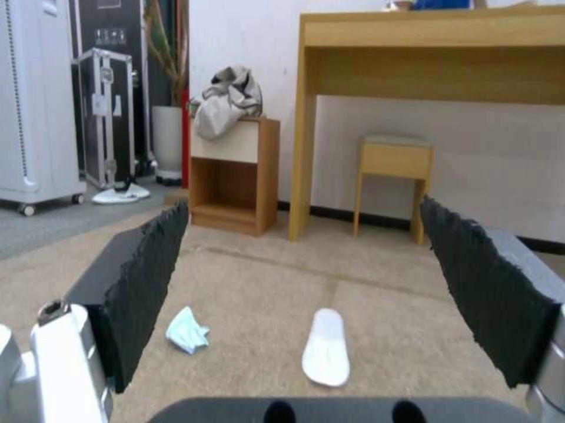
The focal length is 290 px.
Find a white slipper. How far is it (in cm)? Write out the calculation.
Position in the image: (324, 357)
Edge pixels: (305, 347), (345, 347)
Size in the image = 345 - 305 = 40 px
Real size ≈ 9.9 cm
Distance from the camera = focal length × real size / size in the image = 290 × 9.9 / 40 = 71.8 cm
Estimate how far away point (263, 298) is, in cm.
91.1
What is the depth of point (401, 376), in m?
0.646
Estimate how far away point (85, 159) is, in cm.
222.3
